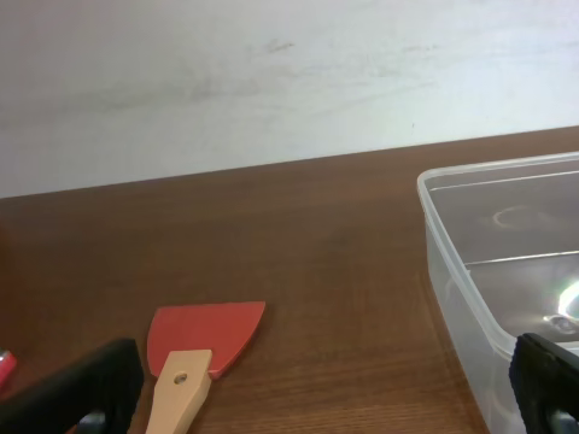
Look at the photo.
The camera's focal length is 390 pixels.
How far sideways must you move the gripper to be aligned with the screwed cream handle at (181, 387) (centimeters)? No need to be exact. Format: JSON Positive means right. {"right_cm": -10}
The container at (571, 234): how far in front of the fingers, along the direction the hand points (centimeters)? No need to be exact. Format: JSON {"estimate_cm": 24}
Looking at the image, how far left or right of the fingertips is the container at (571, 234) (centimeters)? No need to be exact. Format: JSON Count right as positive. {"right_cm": 22}
